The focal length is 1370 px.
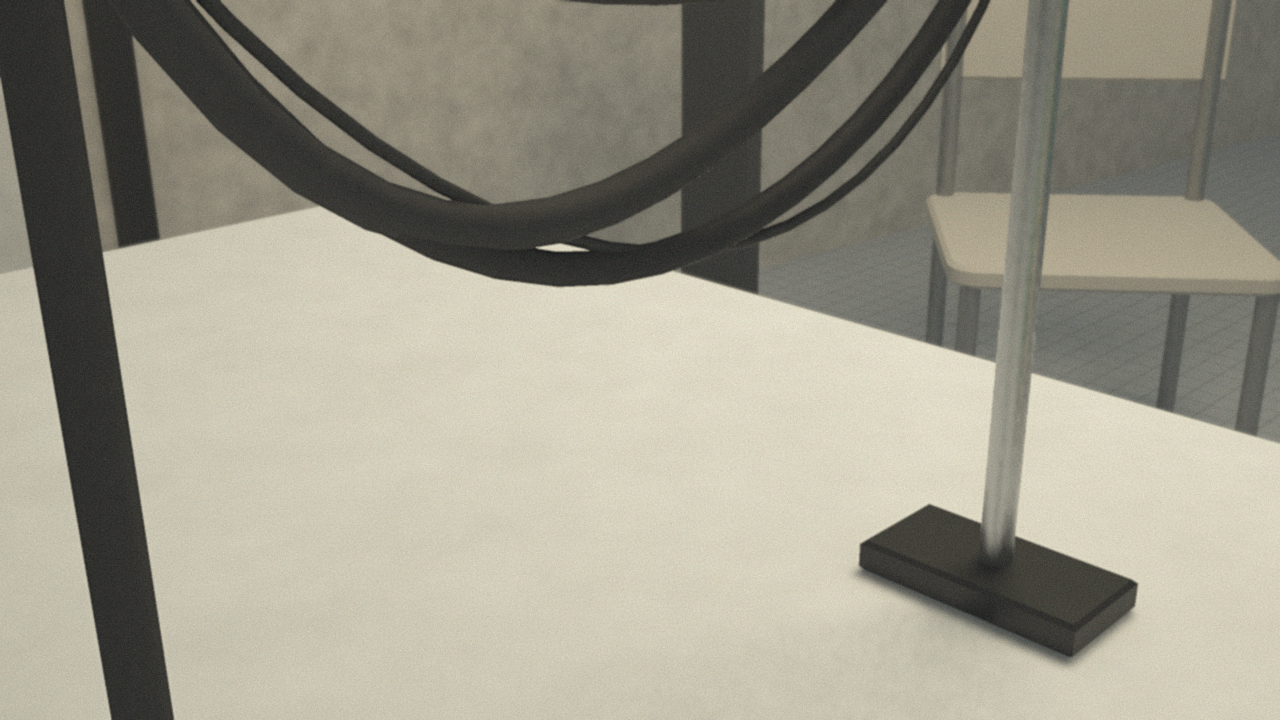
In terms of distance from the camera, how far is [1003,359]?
54.9 centimetres

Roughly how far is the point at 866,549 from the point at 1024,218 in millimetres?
164

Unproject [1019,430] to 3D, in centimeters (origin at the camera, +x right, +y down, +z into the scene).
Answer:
(15.4, 2.9, 55.7)

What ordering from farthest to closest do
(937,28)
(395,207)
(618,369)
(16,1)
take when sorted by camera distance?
(618,369), (937,28), (395,207), (16,1)

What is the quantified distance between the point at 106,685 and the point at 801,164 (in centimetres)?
24.6

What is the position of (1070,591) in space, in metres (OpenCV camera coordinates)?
(0.176, 0.094, 0.560)

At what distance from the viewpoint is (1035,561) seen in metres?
0.584

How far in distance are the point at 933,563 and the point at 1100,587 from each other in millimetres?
68

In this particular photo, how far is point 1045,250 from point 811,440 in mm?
1239

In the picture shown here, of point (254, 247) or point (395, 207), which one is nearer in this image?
point (395, 207)

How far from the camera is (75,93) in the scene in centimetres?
25.5

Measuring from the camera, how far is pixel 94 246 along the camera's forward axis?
0.865ft

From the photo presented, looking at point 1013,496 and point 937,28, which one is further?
point 1013,496

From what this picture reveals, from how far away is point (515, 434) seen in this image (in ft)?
2.457

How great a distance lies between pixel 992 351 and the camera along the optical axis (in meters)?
2.813

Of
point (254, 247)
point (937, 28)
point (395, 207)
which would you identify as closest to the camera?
point (395, 207)

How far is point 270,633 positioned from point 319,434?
0.663 ft

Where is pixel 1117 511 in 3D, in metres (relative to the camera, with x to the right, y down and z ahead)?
(0.229, 0.073, 0.658)

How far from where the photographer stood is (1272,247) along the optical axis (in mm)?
3498

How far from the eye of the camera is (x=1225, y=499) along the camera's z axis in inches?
26.35

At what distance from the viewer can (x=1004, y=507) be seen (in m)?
0.569

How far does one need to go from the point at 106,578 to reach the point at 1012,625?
0.382 metres
